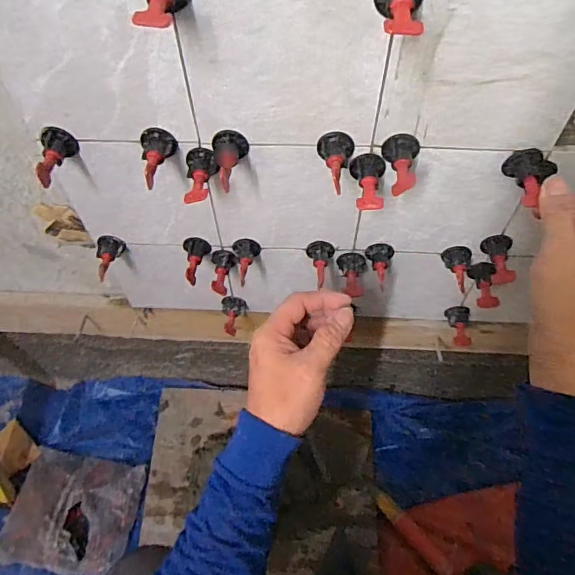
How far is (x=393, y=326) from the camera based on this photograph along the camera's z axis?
68.7 cm

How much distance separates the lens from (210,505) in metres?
0.363

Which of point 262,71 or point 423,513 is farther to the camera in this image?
point 423,513

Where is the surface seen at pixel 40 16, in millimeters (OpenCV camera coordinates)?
(-173, -190, 321)

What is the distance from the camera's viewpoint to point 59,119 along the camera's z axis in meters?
0.398

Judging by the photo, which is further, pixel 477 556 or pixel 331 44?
pixel 477 556

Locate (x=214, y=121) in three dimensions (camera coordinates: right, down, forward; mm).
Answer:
(-61, -139, 387)

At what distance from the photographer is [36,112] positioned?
1.301 ft

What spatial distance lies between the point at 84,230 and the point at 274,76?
11.86 inches

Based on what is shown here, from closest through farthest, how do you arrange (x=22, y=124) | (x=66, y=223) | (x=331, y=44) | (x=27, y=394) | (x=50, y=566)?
1. (x=331, y=44)
2. (x=22, y=124)
3. (x=66, y=223)
4. (x=50, y=566)
5. (x=27, y=394)

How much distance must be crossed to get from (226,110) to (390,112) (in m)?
0.133

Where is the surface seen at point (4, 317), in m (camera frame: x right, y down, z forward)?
(-0.454, 0.047, 0.742)

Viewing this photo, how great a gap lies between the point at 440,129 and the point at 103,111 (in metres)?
0.282

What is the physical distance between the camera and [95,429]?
950 millimetres

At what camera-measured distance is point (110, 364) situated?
3.053 feet

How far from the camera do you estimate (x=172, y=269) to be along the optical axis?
57.9cm

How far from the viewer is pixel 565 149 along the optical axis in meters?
0.398

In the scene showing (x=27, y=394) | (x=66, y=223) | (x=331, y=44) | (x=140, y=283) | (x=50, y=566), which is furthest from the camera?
(x=27, y=394)

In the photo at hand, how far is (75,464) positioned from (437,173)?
0.844 m

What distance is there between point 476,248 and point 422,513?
563 millimetres

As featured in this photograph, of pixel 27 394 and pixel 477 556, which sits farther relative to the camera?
pixel 27 394

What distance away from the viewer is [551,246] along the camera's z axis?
13.20 inches

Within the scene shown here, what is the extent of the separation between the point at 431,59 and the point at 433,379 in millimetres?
700
